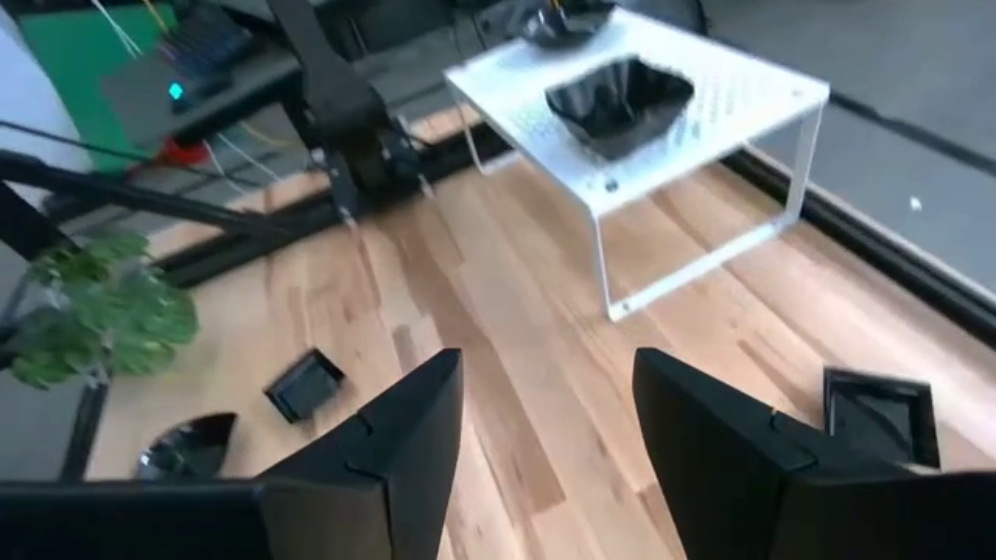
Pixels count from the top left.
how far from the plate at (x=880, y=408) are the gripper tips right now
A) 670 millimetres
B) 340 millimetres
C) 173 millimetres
B
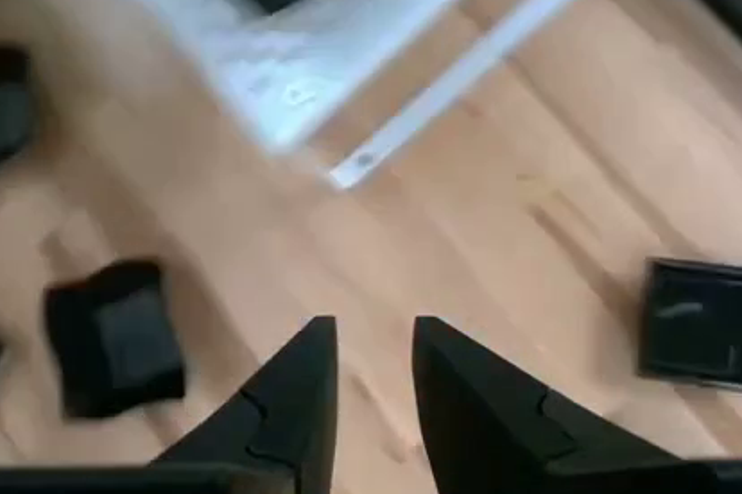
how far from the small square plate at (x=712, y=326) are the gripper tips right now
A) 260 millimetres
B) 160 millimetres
A
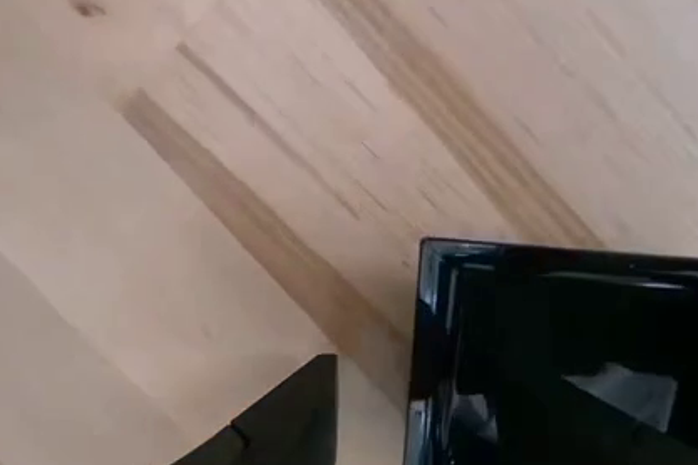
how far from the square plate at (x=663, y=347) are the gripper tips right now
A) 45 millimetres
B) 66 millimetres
A
